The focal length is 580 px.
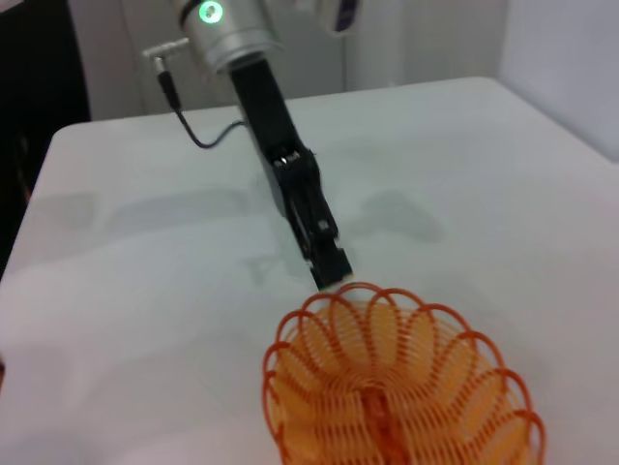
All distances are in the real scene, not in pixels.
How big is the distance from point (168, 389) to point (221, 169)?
310mm

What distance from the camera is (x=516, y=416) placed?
1.020ft

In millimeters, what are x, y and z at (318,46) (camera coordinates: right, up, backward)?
(8, 565, -1776)

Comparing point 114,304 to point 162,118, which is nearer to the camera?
point 114,304

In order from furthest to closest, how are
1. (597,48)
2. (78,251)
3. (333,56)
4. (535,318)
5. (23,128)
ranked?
1. (333,56)
2. (23,128)
3. (597,48)
4. (78,251)
5. (535,318)

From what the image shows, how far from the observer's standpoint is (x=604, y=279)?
479 mm

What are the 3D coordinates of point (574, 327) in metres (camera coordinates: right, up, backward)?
(0.190, -0.069, -0.435)

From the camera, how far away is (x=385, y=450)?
0.319m

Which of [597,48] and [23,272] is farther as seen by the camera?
[597,48]

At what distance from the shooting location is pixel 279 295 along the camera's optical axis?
1.540ft

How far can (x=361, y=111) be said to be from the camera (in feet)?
2.530

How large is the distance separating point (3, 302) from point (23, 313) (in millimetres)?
26

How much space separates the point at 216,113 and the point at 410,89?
27.6 cm

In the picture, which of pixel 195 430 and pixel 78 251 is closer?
pixel 195 430

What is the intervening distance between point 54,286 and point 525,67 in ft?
2.071

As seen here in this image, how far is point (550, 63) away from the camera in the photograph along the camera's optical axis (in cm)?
72.6

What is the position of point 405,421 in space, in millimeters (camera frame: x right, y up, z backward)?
(51, -107, -335)

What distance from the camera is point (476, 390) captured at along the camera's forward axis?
33.6 cm

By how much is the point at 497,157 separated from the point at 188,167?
345mm

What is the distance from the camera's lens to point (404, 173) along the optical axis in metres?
0.632

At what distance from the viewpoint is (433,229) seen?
0.543 meters

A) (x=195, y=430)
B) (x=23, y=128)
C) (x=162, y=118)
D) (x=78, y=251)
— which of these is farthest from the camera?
(x=23, y=128)

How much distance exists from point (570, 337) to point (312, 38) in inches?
59.08
